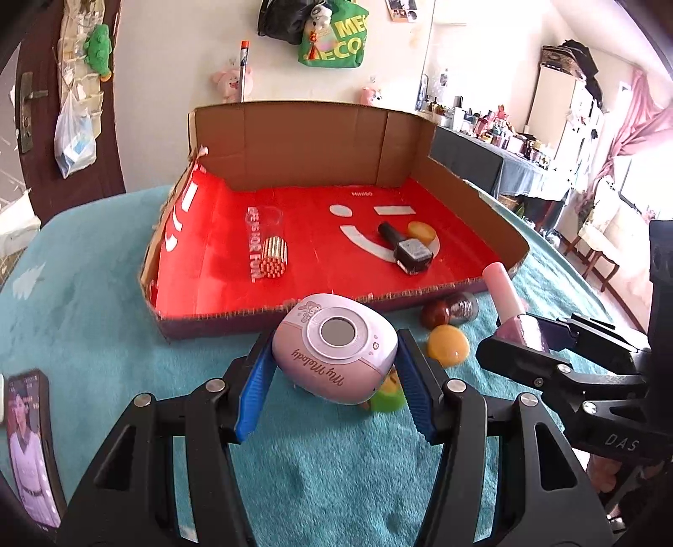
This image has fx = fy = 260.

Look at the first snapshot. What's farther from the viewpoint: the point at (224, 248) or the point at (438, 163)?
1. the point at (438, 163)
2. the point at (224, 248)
1. the point at (438, 163)

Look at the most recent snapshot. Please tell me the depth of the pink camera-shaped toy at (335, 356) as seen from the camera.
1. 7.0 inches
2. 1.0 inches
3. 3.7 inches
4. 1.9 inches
3. 3.7 inches

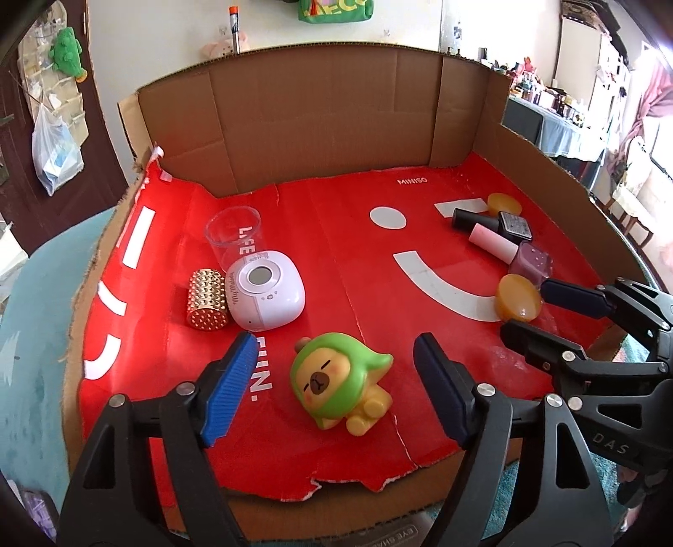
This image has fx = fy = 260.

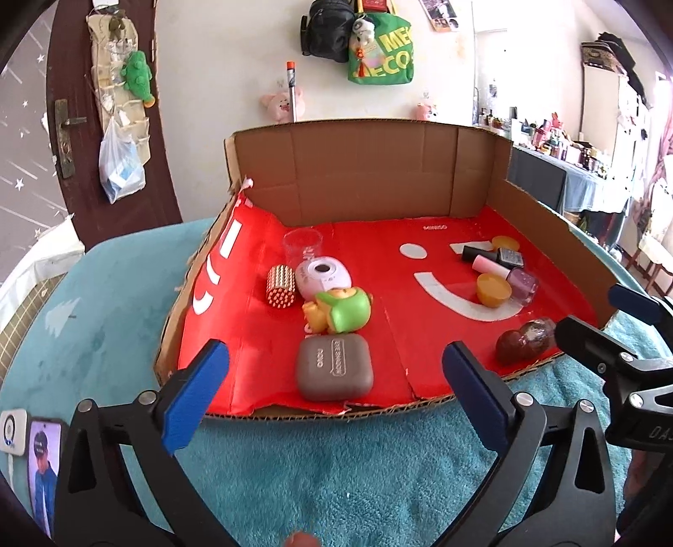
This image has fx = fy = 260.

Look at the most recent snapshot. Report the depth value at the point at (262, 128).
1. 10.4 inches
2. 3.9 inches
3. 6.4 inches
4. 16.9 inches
1. 10.4 inches

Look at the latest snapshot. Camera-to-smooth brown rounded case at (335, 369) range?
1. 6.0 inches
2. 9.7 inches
1. 6.0 inches

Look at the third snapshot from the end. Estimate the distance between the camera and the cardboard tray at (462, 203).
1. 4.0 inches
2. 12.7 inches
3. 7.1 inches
2. 12.7 inches

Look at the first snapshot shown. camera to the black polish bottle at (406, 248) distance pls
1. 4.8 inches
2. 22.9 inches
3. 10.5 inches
3. 10.5 inches

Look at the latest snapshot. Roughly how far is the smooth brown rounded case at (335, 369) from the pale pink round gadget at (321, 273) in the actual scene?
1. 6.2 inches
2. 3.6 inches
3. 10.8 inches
2. 3.6 inches

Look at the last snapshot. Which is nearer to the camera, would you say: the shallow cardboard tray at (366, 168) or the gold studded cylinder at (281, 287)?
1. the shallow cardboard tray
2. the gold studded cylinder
2. the gold studded cylinder

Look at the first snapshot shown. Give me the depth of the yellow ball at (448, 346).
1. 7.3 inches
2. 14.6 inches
1. 7.3 inches

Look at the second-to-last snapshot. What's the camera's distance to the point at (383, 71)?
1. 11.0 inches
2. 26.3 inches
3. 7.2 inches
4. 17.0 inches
3. 7.2 inches

